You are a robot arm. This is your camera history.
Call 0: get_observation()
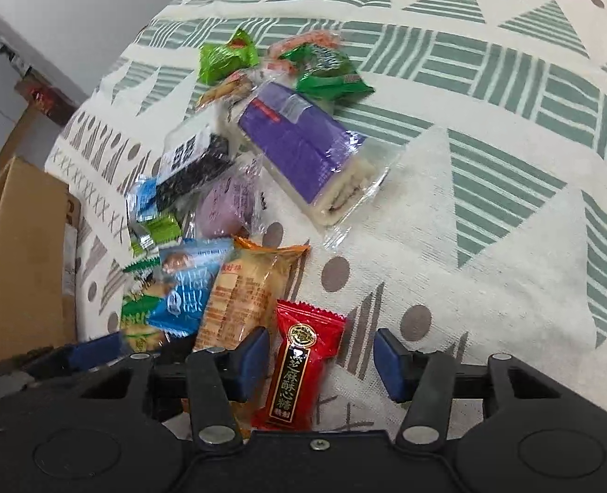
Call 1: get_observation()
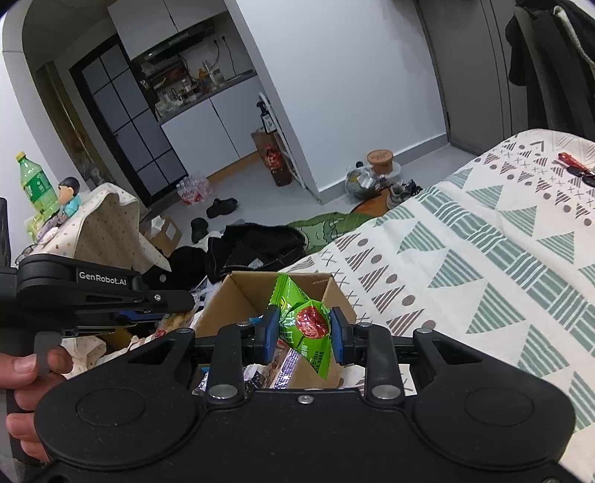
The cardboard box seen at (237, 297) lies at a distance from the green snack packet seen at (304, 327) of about 25.9 centimetres.
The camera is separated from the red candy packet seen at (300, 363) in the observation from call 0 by 14.4 centimetres.
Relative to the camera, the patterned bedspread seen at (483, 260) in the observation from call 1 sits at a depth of 32.0 centimetres.
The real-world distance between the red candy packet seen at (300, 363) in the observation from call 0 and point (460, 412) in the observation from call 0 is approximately 7.2 centimetres.
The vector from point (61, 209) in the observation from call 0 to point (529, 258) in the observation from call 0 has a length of 36.6 centimetres.
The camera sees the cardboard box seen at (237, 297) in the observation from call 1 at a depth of 36.8 centimetres.
